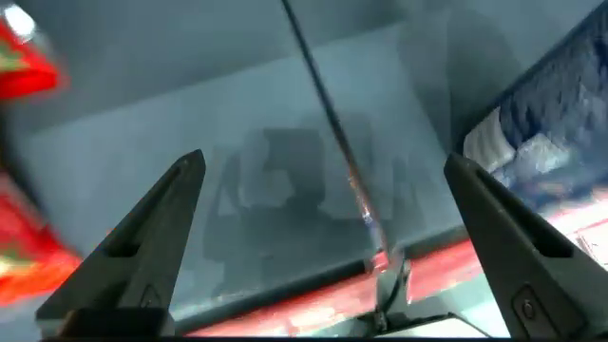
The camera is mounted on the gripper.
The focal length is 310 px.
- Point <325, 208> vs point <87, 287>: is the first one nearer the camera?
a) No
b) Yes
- a
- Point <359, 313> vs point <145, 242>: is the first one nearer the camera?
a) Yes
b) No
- b
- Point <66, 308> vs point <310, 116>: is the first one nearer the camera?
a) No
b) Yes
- b
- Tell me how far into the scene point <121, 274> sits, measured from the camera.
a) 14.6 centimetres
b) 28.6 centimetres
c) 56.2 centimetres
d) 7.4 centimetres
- d
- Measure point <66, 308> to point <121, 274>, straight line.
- 1.2 centimetres
